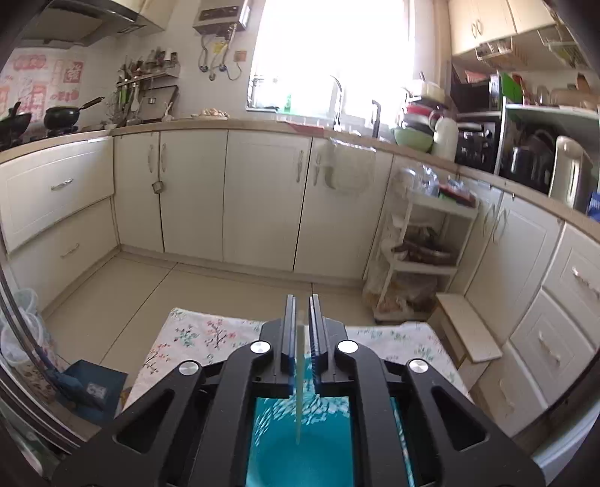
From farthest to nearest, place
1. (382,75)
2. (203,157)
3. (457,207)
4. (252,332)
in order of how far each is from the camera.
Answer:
1. (382,75)
2. (203,157)
3. (457,207)
4. (252,332)

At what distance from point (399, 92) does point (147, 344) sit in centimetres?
198.7

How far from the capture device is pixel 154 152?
36.16 inches

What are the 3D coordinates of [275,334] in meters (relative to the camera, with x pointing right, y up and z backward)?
(-0.010, -0.038, -0.090)

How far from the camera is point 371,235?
1.085 metres

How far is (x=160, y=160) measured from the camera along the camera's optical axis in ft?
3.081

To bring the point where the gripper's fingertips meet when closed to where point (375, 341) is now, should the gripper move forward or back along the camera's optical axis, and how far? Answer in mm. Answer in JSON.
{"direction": "forward", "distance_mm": 230}

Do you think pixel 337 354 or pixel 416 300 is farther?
pixel 416 300

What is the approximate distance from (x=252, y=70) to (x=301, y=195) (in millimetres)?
1020

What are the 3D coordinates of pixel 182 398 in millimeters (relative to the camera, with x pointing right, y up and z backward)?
(-35, -47, -52)

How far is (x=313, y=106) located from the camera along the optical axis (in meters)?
1.340

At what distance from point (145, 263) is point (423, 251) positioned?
4.769 feet

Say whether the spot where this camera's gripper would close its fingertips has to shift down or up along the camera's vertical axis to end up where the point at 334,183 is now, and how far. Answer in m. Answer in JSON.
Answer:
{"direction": "up", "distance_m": 0.273}

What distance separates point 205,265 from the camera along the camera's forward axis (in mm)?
1197

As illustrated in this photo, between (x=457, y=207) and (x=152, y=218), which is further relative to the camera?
(x=152, y=218)

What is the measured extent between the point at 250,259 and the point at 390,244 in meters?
0.685

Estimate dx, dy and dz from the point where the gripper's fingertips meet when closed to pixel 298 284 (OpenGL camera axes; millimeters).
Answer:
(-3, -185, -1094)

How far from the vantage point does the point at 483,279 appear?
2.320 ft

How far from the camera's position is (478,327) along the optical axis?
624mm

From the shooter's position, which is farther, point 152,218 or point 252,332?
point 152,218

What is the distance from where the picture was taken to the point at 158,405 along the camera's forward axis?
4.9 centimetres

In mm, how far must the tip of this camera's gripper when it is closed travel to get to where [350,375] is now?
64

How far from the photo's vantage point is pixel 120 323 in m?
0.735

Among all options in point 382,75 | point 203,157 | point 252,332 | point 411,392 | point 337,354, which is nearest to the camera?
point 411,392

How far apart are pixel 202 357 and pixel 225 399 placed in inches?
11.26

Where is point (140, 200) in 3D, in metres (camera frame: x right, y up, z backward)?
(-0.859, 0.229, -1.023)

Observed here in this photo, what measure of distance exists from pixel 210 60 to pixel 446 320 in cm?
199.5
